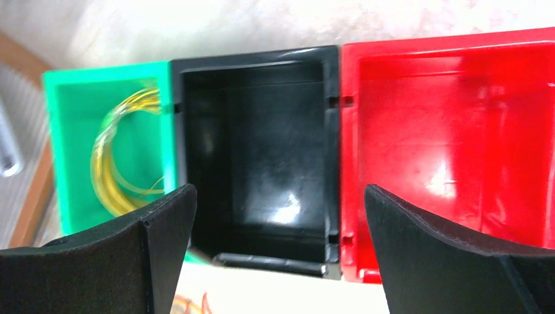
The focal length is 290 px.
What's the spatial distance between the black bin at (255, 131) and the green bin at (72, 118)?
160 mm
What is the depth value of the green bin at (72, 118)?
244 mm
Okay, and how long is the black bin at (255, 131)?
168 mm
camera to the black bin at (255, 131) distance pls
274 mm
